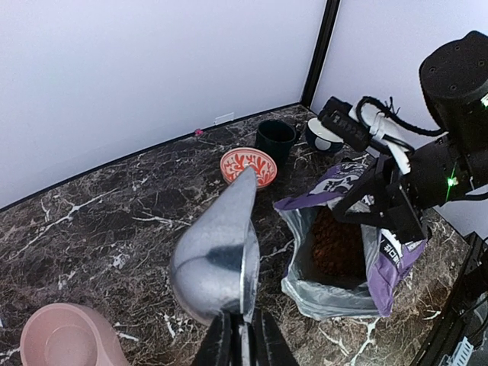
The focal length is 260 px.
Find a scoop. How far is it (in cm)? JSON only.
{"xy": [214, 267], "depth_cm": 9.5}
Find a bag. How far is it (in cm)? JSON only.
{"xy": [389, 258], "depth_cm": 24.3}
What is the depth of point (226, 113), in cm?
74.1
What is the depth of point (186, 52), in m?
0.536
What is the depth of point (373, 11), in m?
0.570
